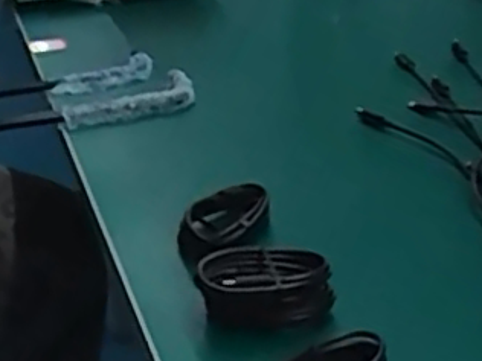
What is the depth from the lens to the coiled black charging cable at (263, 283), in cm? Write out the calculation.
Edges: (196, 287), (331, 287)
Physical size across the view ~ 7.8 cm
Size in pixels = 331 - 196 = 135 px
Focal length ~ 880 px
Distance from the camera = focal length * physical size / size in pixels = 880 * 7.8 / 135 = 50.8 cm
